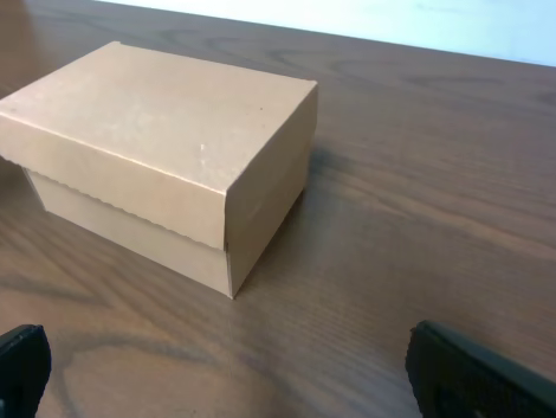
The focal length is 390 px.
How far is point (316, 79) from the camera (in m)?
0.48
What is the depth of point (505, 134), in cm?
38.0
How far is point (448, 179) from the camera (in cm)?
33.8
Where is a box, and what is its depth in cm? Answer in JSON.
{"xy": [157, 140], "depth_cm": 22.5}
